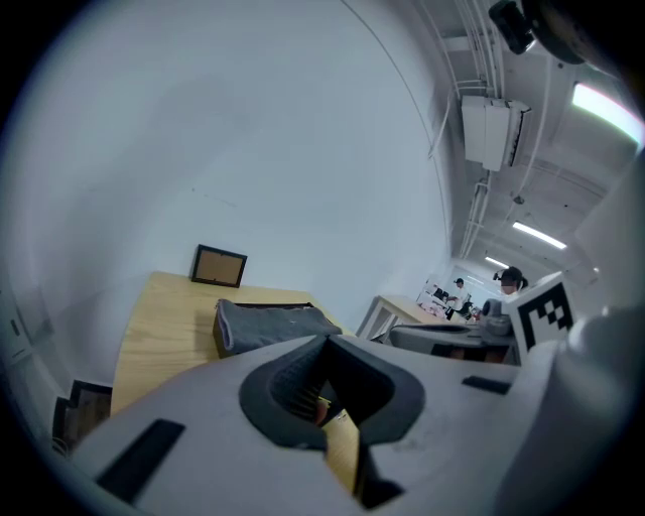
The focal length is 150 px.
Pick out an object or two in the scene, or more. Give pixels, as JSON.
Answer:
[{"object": "box", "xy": [219, 336]}]

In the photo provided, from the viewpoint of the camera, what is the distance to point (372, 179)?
0.705 m

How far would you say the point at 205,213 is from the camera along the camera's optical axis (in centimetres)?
34.1

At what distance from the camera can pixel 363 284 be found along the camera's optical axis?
1014mm

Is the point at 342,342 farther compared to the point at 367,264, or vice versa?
the point at 367,264

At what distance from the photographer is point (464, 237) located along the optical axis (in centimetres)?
366.2

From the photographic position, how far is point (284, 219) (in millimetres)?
502

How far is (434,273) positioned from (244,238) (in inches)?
151.62

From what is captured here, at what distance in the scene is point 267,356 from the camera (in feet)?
0.240

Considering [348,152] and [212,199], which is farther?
[348,152]

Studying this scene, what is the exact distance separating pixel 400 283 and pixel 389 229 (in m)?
0.863

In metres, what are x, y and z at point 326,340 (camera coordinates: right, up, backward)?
(0.001, -0.058, -0.099)

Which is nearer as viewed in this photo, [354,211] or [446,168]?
[354,211]

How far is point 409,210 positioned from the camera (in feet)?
3.597

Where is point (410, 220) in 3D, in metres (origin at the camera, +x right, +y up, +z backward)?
(0.731, 0.322, -1.175)

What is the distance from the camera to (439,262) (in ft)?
9.961

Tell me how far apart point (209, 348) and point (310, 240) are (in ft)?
1.580

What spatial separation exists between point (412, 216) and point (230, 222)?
131.6 centimetres
